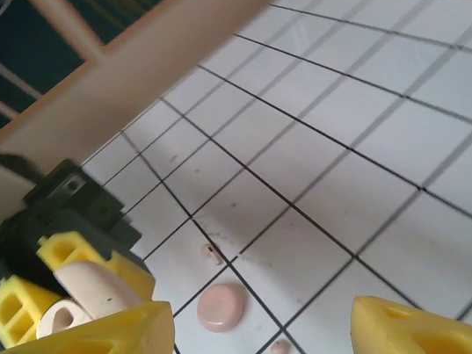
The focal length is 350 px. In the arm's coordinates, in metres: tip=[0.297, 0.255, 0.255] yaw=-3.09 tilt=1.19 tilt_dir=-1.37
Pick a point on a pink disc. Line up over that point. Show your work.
Pink disc: at (220, 307)
Going straight down, the gripper lands: below the picture
Offset right in the picture: about -0.130 m
Offset up in the picture: about 0.104 m
Picture right, in the arm's axes = (cos(yaw), sin(yaw)) = (cos(-3.09), sin(-3.09)) = (-0.999, -0.052)
Picture up, in the arm's axes = (-sin(yaw), cos(yaw)) = (0.052, -0.999)
Move = offset right * picture right + offset up * picture up = -0.130 * (-0.999, -0.052) + 0.104 * (0.052, -0.999) = (0.135, -0.097) m
New position = tip + move = (0.297, 0.255) + (0.135, -0.097) = (0.432, 0.158) m
Length of the move = sqrt(0.135^2 + (-0.097)^2) = 0.166 m
Lined up already (within 0.02 m)? 0.166 >= 0.02, so no
